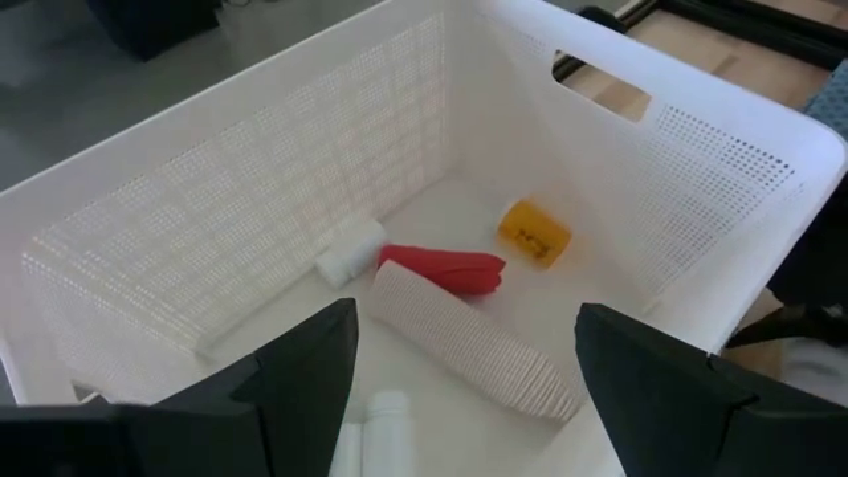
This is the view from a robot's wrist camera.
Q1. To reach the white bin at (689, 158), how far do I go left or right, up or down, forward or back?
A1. 0.16 metres to the right, then 0.01 metres up, then 0.19 metres forward

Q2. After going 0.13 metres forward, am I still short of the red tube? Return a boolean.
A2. true

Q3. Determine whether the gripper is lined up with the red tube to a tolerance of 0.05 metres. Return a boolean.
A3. false

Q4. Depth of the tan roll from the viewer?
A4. about 0.37 metres

